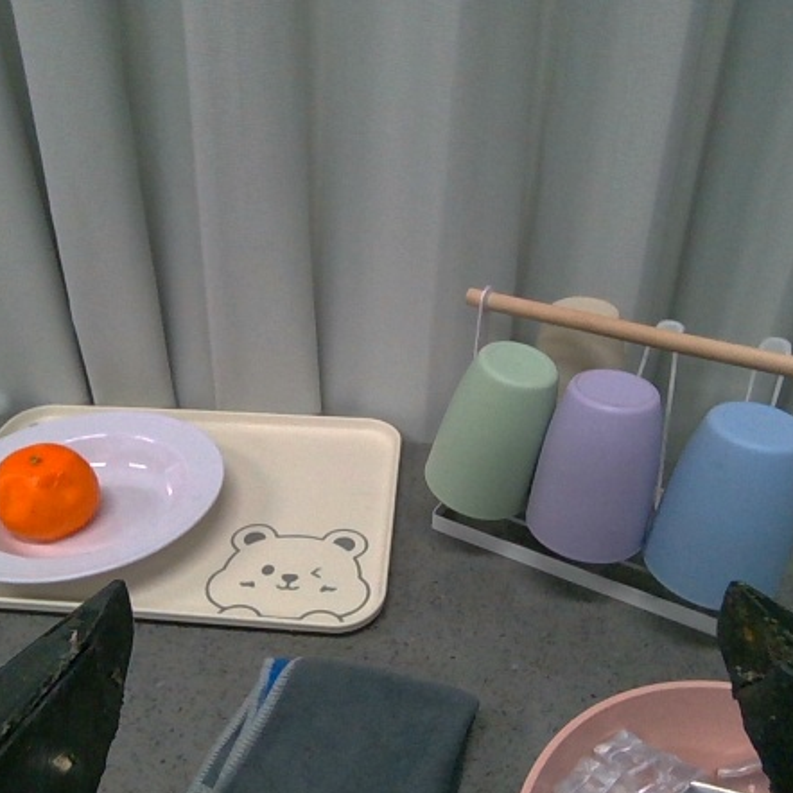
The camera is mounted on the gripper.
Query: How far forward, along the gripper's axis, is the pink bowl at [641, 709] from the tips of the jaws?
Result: 129 millimeters or so.
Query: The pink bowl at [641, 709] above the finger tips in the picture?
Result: Nope.
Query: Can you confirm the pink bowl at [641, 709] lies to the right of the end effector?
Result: Yep.
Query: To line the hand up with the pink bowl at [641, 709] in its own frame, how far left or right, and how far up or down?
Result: Go 115 millimeters right and 182 millimeters down.
